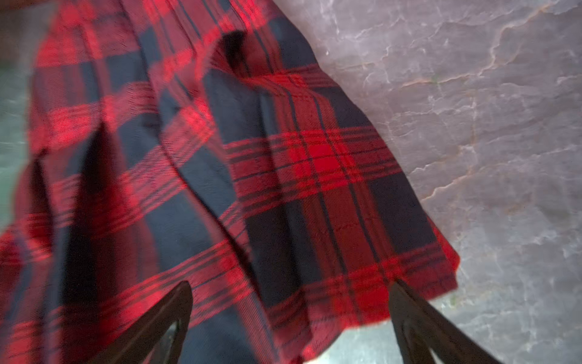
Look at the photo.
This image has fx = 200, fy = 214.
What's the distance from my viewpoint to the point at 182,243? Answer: It's roughly 0.144 m from the lens.
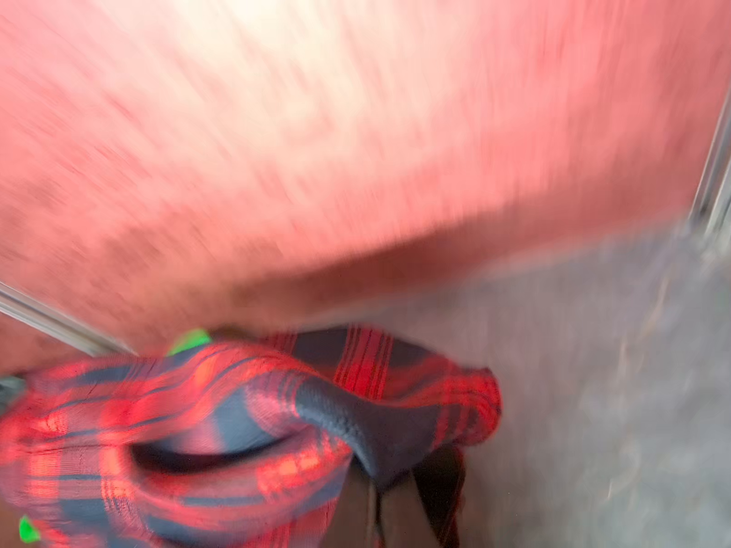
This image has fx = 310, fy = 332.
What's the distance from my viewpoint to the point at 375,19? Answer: It's roughly 0.297 m from the lens.
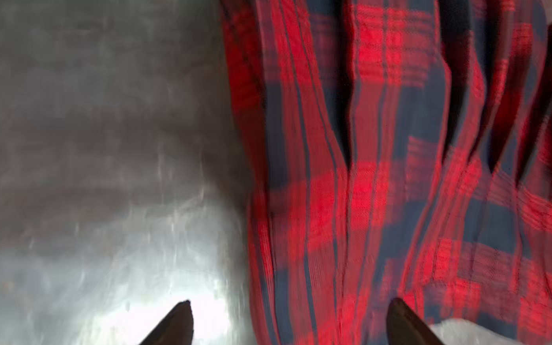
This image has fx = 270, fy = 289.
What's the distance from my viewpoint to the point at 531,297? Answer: It's roughly 0.270 m from the lens.
